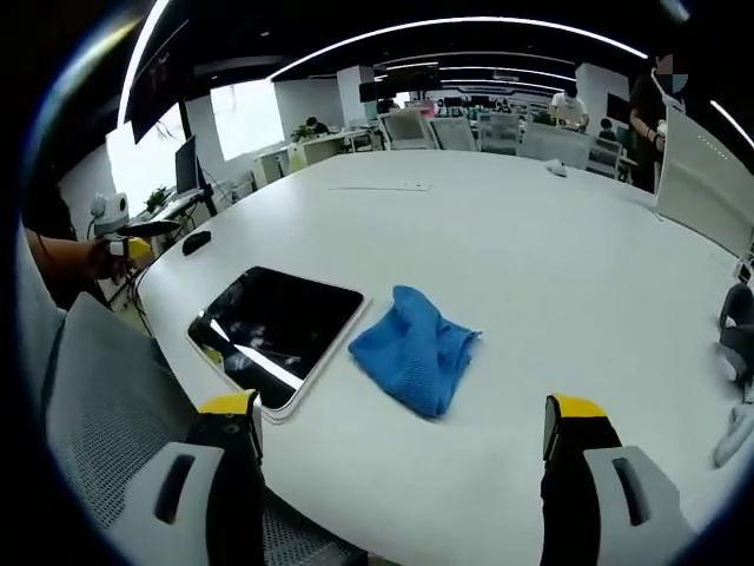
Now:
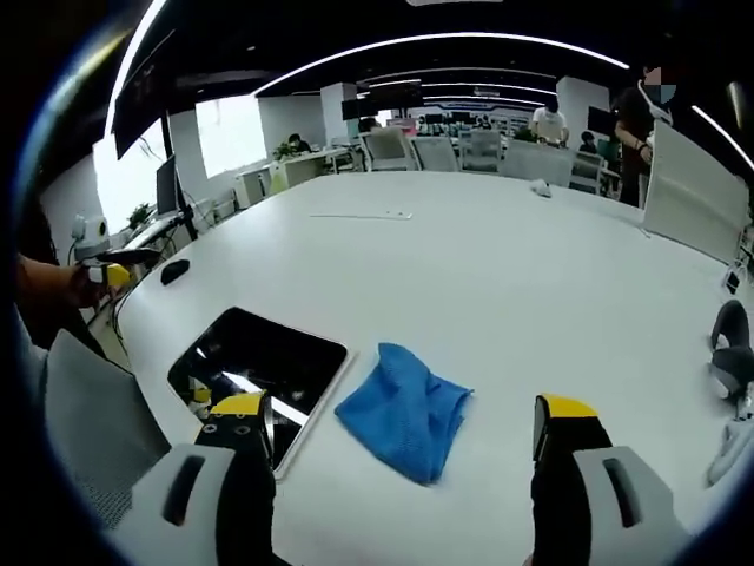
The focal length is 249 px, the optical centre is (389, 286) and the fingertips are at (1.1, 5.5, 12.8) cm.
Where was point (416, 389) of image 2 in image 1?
[426, 329]
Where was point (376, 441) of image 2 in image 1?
[386, 376]
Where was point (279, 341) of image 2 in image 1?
[298, 292]
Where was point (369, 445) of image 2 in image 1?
[379, 379]
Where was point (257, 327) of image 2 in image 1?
[277, 282]
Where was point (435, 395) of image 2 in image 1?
[444, 337]
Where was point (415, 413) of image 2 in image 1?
[425, 351]
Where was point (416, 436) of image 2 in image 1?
[425, 373]
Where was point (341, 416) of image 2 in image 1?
[354, 352]
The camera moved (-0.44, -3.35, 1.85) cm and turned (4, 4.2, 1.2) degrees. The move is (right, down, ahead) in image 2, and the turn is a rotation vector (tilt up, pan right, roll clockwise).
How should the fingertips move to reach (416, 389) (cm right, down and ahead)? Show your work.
Same point in image 1: (426, 329)
Lens distortion: too large to triangulate
Depth by eye ~ 18.3 cm
Right of the camera ~ 2.1 cm
Down from the camera ~ 8.1 cm
Offset = (right, down, depth) - fingertips = (2.1, 8.1, 18.3) - (1.1, 5.5, 12.8) = (1.0, 2.6, 5.5) cm
Would the fingertips close on that exact spot? no
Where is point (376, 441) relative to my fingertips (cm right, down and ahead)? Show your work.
Same point in image 1: (386, 376)
Lens distortion: too large to triangulate
Depth by eye ~ 16.0 cm
Right of the camera ~ -1.0 cm
Down from the camera ~ 11.7 cm
Offset = (right, down, depth) - fingertips = (-1.0, 11.7, 16.0) - (1.1, 5.5, 12.8) = (-2.1, 6.2, 3.2) cm
Would the fingertips close on that exact spot? no
